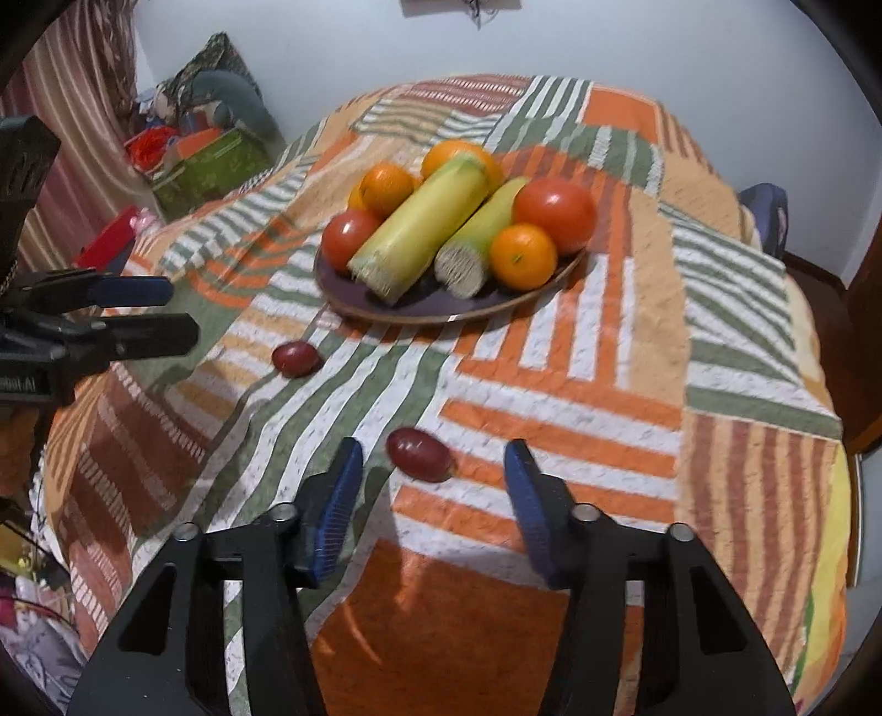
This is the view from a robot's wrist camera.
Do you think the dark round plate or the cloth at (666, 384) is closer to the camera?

cloth

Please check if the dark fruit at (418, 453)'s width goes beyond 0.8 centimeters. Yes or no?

yes

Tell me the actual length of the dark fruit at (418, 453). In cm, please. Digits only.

3

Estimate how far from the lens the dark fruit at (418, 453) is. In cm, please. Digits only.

13

